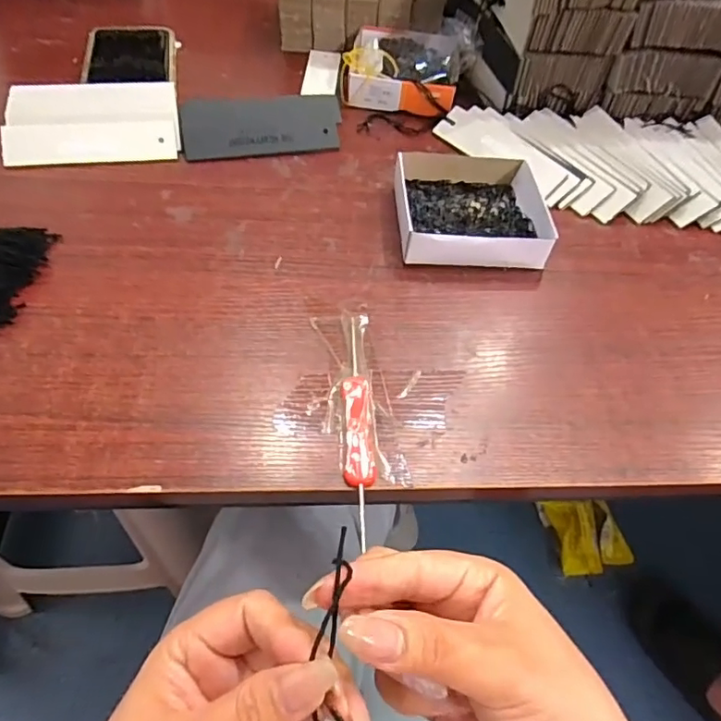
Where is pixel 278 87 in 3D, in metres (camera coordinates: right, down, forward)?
(-0.078, -0.259, 0.509)

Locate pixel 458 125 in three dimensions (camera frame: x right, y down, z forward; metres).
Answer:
(0.087, -0.209, 0.476)

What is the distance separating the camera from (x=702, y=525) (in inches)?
37.67

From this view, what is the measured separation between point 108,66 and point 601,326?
66.3cm

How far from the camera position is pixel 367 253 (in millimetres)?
383

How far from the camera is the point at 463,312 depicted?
357 millimetres

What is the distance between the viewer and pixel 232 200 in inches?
16.06

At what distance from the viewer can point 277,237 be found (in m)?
0.387

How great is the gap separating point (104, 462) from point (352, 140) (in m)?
0.335

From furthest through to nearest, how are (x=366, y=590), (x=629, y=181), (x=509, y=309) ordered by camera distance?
(x=629, y=181)
(x=509, y=309)
(x=366, y=590)

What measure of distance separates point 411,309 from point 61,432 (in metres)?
0.217

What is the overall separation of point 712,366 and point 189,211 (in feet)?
1.221

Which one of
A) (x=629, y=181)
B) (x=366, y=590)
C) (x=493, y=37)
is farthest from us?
(x=493, y=37)

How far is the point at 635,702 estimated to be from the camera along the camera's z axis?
0.866 m

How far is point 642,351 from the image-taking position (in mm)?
346

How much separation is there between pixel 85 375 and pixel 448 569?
0.228m

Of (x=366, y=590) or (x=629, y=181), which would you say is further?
(x=629, y=181)

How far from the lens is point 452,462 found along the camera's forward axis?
0.288m

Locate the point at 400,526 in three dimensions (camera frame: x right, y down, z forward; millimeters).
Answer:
(61, 250, 808)

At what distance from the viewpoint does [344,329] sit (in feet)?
1.103

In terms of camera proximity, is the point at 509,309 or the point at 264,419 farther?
the point at 509,309

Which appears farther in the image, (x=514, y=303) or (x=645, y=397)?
(x=514, y=303)

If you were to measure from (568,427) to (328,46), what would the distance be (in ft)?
1.538
